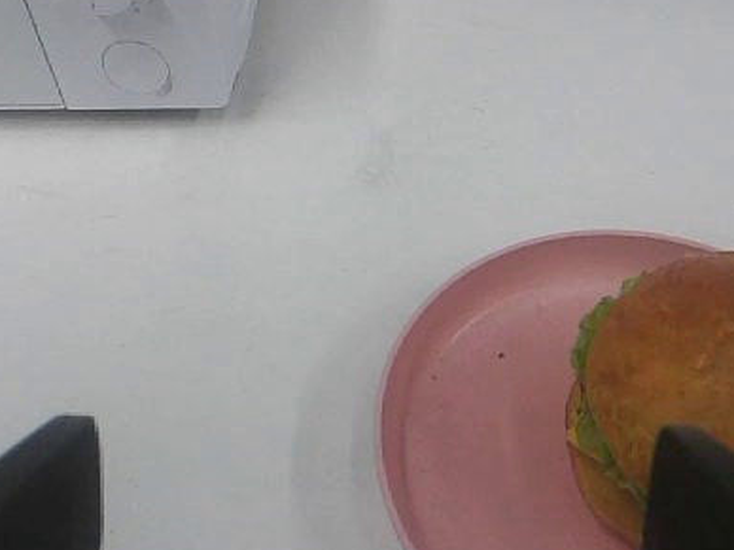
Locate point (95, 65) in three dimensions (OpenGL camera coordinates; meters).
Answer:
(-0.145, 0.112, -0.505)

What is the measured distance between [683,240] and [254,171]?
0.222 meters

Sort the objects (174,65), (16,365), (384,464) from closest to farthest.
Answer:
(384,464) < (16,365) < (174,65)

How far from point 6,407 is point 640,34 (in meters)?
0.405

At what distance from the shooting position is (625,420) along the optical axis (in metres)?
0.308

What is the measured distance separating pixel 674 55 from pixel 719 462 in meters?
0.483

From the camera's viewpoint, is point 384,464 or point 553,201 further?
point 553,201

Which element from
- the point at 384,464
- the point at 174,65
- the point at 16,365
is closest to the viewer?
the point at 384,464

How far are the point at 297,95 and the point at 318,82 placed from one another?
16mm

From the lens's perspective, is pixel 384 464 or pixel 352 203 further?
pixel 352 203

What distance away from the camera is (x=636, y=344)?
0.312 meters

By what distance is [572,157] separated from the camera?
0.495 m

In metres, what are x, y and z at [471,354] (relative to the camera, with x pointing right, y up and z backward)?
(0.045, -0.034, -0.406)

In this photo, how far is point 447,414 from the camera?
388mm

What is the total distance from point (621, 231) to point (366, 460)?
0.156 meters

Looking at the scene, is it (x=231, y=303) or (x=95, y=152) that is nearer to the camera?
(x=231, y=303)

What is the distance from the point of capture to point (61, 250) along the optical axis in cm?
47.3

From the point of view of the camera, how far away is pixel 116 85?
516mm

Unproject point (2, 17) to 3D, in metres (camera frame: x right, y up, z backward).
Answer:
(-0.186, 0.132, -0.486)

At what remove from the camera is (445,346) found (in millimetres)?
406

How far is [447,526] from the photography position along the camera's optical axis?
1.176 ft

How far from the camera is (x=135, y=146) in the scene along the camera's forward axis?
1.730 ft

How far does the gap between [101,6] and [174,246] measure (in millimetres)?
122
